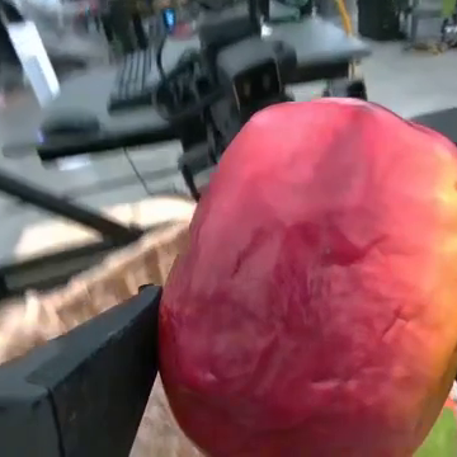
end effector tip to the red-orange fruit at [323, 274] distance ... 34 mm
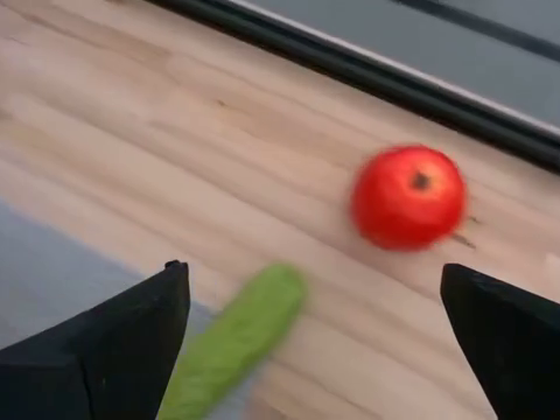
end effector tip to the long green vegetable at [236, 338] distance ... 135 mm
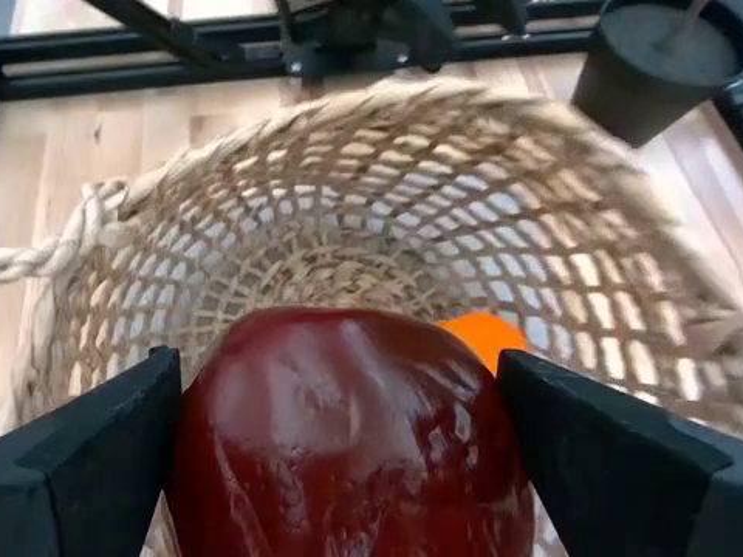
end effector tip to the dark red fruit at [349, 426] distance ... 25 mm
